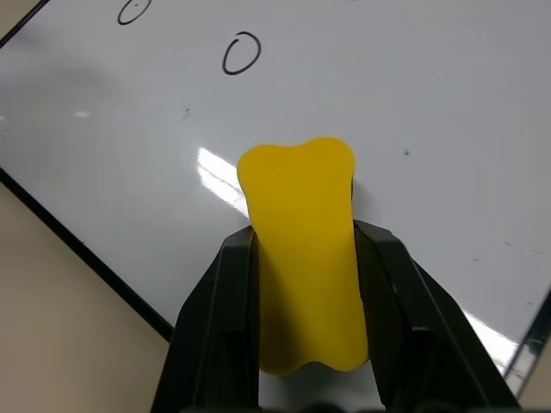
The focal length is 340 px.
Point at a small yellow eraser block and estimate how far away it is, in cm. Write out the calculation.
Pixel: (297, 187)
Edge pixels: (294, 146), (310, 361)
Size in the image = √((310 − 294)² + (361 − 146)²) = 216 px
Real size ≈ 6.0 cm
Depth = focal length × real size / size in the image = 340 × 6.0 / 216 = 9.4 cm
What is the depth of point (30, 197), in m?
0.150
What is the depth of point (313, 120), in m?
0.137
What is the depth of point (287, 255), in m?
0.091
